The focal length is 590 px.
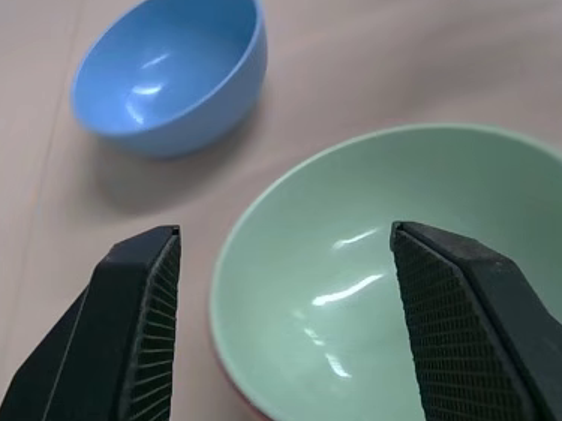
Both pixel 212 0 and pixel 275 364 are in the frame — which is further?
pixel 212 0

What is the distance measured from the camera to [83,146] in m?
0.42

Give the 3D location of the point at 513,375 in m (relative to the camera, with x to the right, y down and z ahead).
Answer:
(0.024, 0.017, 0.065)

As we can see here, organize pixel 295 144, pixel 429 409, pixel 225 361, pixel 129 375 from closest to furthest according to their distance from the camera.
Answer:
pixel 129 375
pixel 429 409
pixel 225 361
pixel 295 144

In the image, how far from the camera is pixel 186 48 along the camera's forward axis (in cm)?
41.7

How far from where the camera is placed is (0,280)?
0.37m

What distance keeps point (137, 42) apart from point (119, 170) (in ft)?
0.33

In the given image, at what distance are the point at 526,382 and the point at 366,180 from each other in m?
0.19

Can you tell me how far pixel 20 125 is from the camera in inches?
18.64

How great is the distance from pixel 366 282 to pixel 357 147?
6.3 centimetres

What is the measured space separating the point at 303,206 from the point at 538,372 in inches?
7.44

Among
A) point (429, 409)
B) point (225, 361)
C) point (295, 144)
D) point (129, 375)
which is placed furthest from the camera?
point (295, 144)

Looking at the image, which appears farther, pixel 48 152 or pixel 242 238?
pixel 48 152

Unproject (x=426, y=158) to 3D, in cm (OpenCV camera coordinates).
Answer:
(5.7, -2.1, 24.1)

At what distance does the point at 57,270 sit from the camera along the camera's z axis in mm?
360

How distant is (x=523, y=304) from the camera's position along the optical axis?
72 millimetres

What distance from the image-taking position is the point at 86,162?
1.334 feet

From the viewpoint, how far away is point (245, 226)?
240 millimetres

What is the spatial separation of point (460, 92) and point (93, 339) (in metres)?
0.29

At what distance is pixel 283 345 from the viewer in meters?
0.24

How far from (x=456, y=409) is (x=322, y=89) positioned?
294mm

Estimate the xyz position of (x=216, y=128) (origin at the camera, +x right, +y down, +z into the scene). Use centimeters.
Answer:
(-3.8, -4.8, 34.4)

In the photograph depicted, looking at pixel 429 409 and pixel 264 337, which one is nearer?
pixel 429 409
